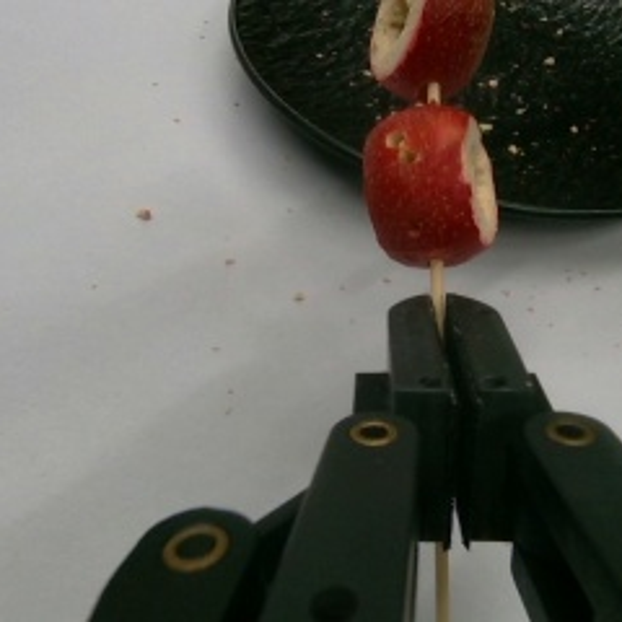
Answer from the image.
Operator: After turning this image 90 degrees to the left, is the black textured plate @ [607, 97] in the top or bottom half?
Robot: top
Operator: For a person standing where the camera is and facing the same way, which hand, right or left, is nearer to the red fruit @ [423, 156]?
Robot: right
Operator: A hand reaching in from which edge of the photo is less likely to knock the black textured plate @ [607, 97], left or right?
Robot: left
